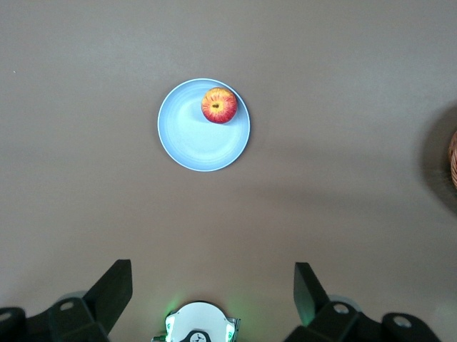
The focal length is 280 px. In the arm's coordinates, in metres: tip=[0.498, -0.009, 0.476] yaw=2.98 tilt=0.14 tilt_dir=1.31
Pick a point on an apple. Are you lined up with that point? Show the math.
Apple: pixel (219, 105)
Going straight down, the gripper lands at: (228, 155)
Offset right in the image ≈ -0.016 m
Offset up in the image ≈ 0.109 m
Image right, in the arm's axes = (cos(yaw), sin(yaw)) = (cos(2.98), sin(2.98)) = (-0.987, 0.161)
Image up, in the arm's axes = (-sin(yaw), cos(yaw)) = (-0.161, -0.987)
Move = offset right × image right + offset up × image up = -0.016 × (-0.987, 0.161) + 0.109 × (-0.161, -0.987) = (-0.002, -0.110) m
Target = tip + move = (0.498, -0.009) + (-0.002, -0.110) = (0.496, -0.119) m
Length of the move = √((-0.002)² + (-0.110)²) = 0.110 m
Lined up (within 0.02 m)? 0.110 ≥ 0.02, so no
